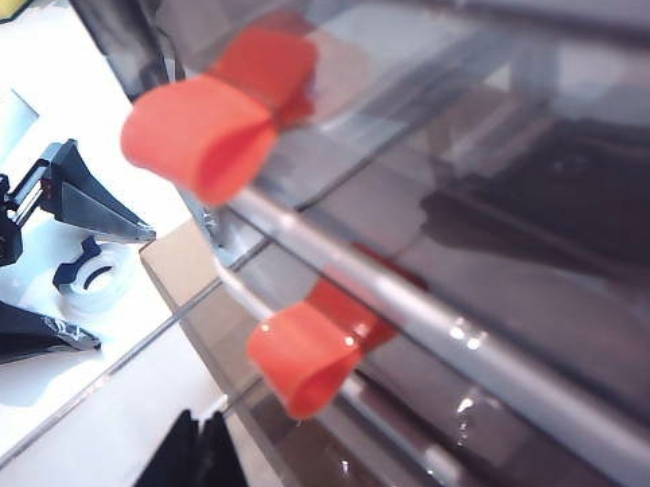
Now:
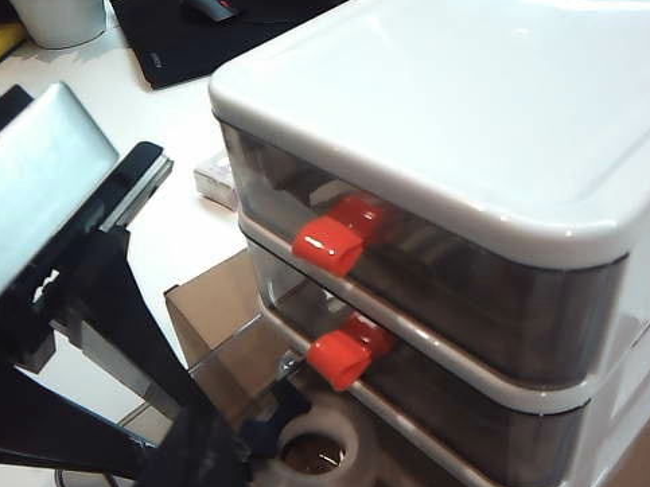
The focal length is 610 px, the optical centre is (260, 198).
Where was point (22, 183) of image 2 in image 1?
out of view
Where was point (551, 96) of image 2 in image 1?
out of view
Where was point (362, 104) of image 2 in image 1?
out of view
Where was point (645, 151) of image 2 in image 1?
out of view
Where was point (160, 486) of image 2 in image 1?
on the gripper
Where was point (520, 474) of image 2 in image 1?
out of view
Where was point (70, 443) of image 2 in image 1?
out of view
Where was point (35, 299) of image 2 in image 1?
out of view
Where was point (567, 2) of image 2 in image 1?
out of view
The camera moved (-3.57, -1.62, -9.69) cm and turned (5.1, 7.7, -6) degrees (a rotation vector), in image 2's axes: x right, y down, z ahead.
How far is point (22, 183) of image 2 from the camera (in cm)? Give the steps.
In image 1: out of view, so can't triangulate
Depth by eye ~ 13.0 cm
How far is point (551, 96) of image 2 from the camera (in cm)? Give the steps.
In image 1: out of view, so can't triangulate
Depth by eye ~ 15.7 cm
